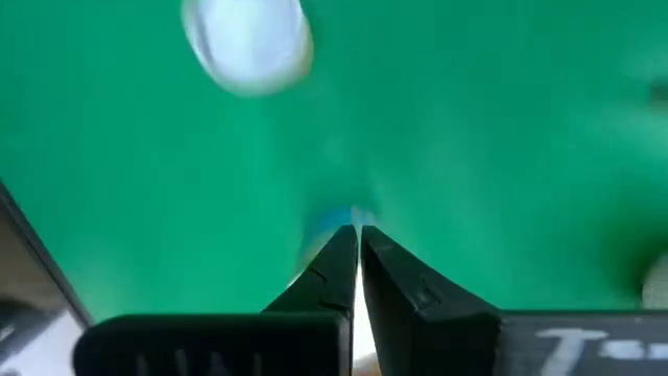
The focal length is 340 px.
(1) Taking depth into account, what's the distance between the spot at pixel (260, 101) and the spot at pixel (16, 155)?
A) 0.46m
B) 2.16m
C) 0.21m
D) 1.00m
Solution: C)
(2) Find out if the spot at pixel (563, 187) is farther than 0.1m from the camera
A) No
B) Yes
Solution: B)
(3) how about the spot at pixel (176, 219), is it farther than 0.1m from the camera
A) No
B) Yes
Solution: B)
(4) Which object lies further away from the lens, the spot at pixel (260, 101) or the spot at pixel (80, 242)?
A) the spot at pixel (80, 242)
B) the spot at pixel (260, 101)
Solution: A)
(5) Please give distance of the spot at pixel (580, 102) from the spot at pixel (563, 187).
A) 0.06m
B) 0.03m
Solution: A)
